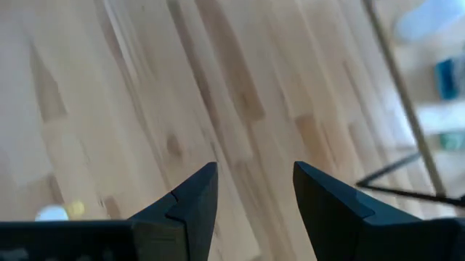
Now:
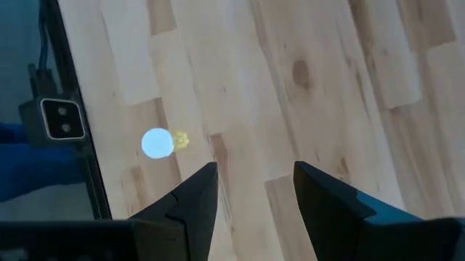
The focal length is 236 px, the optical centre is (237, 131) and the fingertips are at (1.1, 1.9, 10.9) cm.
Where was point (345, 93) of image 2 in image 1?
[205, 156]
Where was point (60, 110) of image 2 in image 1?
out of view
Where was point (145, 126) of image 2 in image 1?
[39, 203]
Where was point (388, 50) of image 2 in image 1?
[229, 125]
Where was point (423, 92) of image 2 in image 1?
[253, 151]
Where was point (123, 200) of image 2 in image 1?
out of view
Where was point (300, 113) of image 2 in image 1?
[175, 173]
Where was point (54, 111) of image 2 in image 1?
out of view
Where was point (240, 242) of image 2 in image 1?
out of view
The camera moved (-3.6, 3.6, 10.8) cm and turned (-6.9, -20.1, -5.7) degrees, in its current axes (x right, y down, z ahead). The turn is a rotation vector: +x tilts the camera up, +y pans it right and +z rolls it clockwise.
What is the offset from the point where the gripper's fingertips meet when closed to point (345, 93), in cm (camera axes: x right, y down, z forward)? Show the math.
Same point in image 1: (205, 156)
Lens distortion: small
With the camera's turn undone = (205, 156) rotated by (6.9, 20.1, 5.7) degrees = (288, 128)
Shift in x = 288 - 345 = -57 px
Pixels from centre = 288 - 237 = 51 px
Depth = (focal length · move right - pixels from centre · move ahead) / shift = (236 · (-3.6) - 51 · 10.8) / (-57) = (-849.6 - 550.8) / (-57) = -1400.4 / (-57) = 24.6 cm
Right of the camera = (x - centre x) · depth / focal length = (345 - 237) · 24.6 / 236 = 11.3 cm
Down from the camera = (y - centre y) · depth / focal length = (93 - 131) · 24.6 / 236 = -4.0 cm
Offset = (right, down, depth) - fingertips = (11.3, -4.0, 24.6) - (1.1, 1.9, 10.9) = (10.2, -5.9, 13.7) cm
Is that point where the fingertips would close? no
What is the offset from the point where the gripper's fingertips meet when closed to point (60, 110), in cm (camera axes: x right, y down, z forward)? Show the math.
Same point in image 1: out of view, so can't triangulate
Estimated depth ≈ 24.3 cm
Right of the camera ≈ -18.5 cm
Down from the camera ≈ -2.2 cm
Offset = (right, down, depth) - fingertips = (-18.5, -2.2, 24.3) - (1.1, 1.9, 10.9) = (-19.6, -4.1, 13.4) cm
Is that point where the fingertips would close? no
